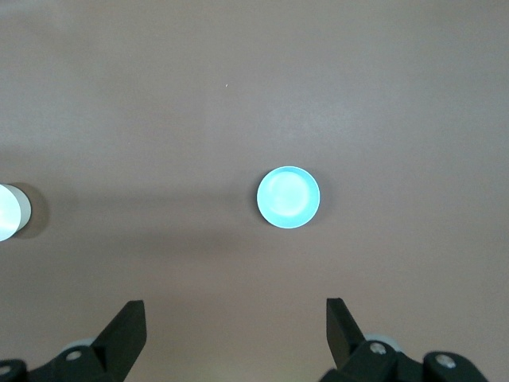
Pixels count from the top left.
> Would a ruler show the blue bowl at pixel 289,191 as wider than 50 mm?
Yes.
> What is the distance between the camera and the blue bowl at pixel 289,191 (mm)? No need to be exact. Answer in a sentence.
It's roughly 622 mm from the lens.
